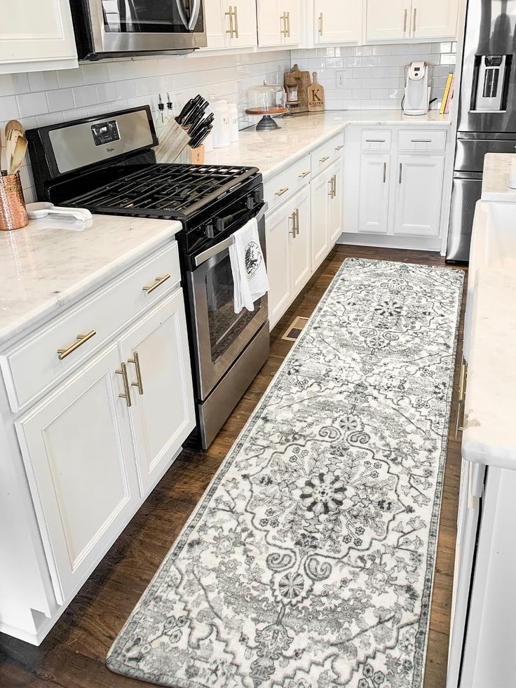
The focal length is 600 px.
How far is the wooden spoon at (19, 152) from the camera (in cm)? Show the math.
Opposite edges: (22, 135), (14, 174)
Actual size across the line of sight: about 12.1 cm
Size in pixels = sqrt((22 - 14)^2 + (174 - 135)^2) = 40 px
Depth = focal length * actual size / size in pixels = 600 * 12.1 / 40 = 181.5 cm
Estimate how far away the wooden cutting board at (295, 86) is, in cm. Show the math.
Opposite edges: (297, 64), (297, 113)
Actual size across the line of sight: about 37.8 cm
Size in pixels = 113 - 64 = 49 px
Depth = focal length * actual size / size in pixels = 600 * 37.8 / 49 = 462.9 cm
